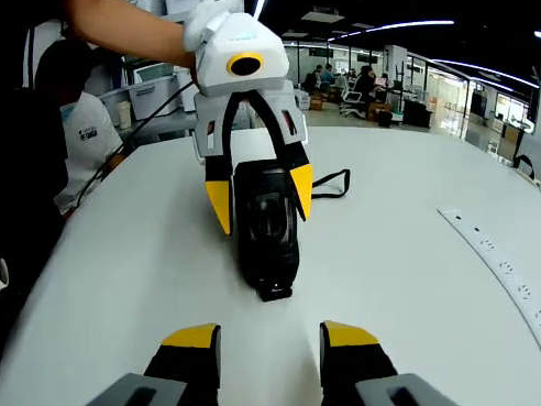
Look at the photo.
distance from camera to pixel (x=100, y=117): 706 mm.
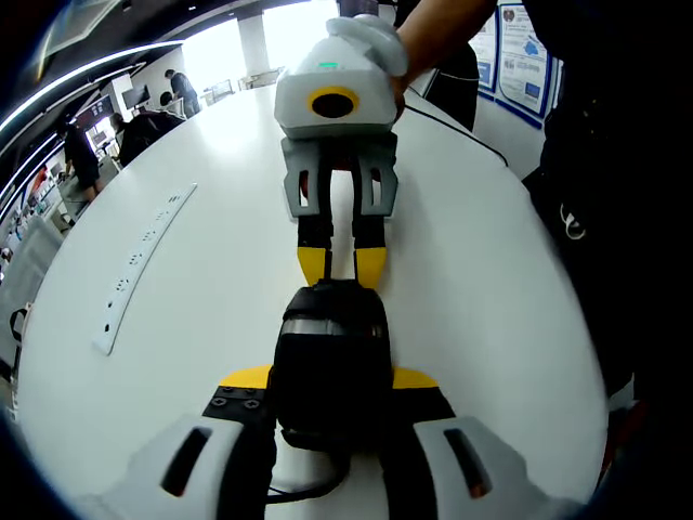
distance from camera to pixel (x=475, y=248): 207 mm.
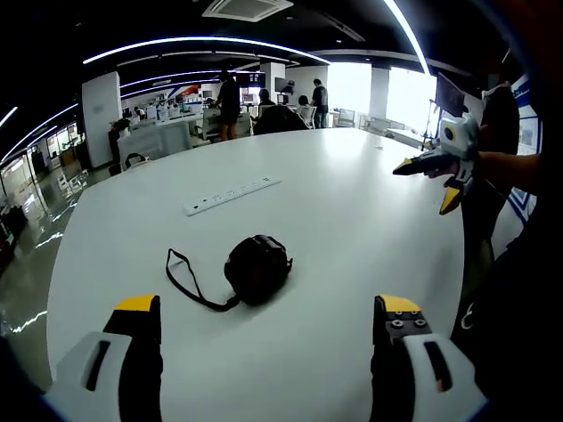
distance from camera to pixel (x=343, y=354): 178 mm.
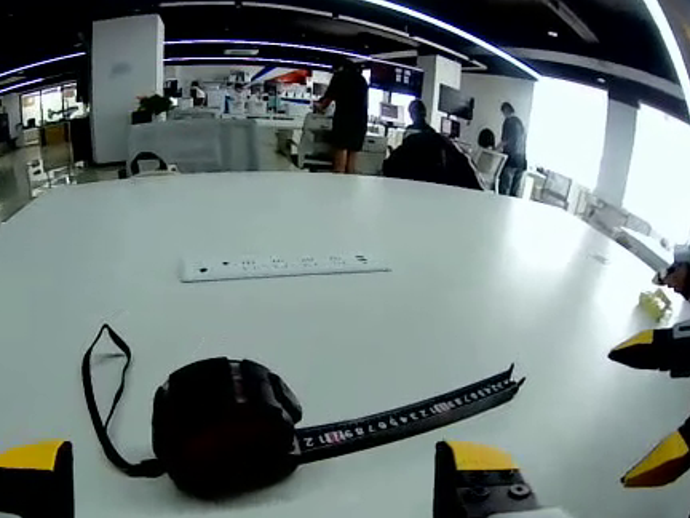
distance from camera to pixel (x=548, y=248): 798 mm.
